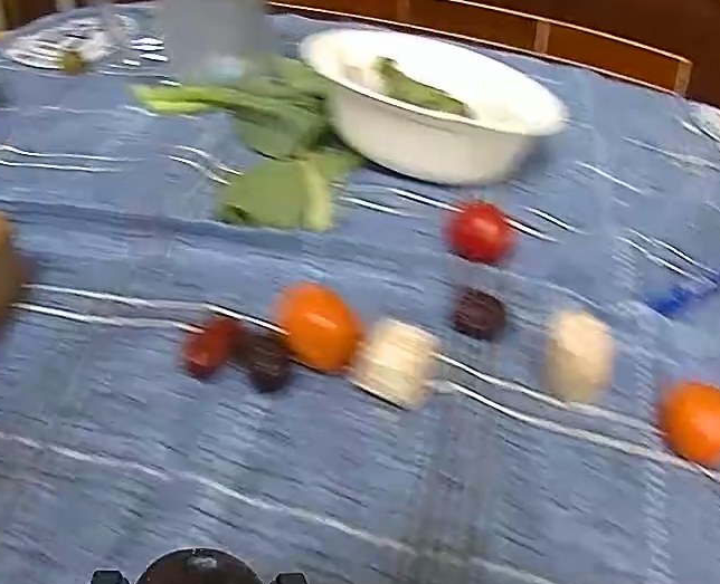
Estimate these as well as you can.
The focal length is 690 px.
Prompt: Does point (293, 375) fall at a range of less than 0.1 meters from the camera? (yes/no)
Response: No.

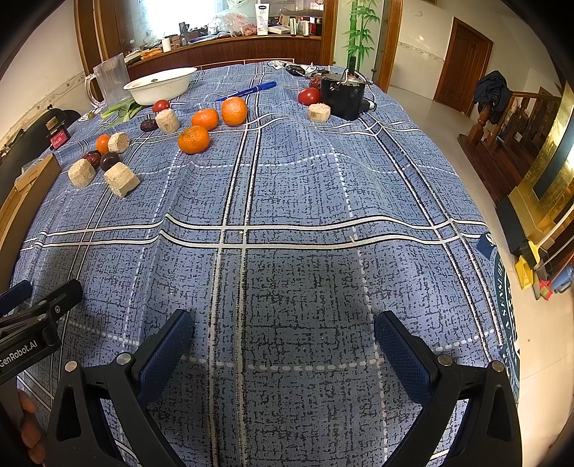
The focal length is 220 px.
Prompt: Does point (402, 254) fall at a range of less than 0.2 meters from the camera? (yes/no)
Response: Yes.

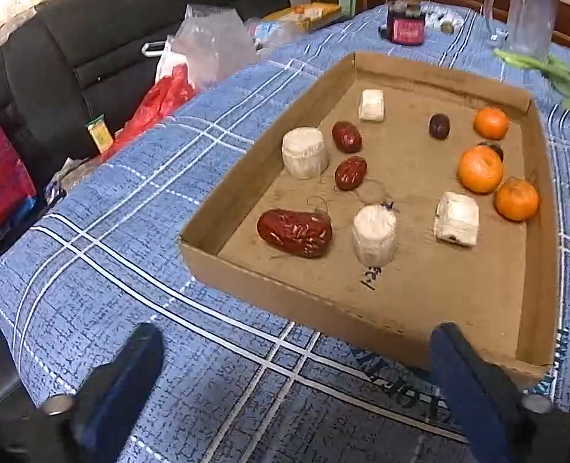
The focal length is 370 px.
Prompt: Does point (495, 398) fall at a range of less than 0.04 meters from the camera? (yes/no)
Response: No.

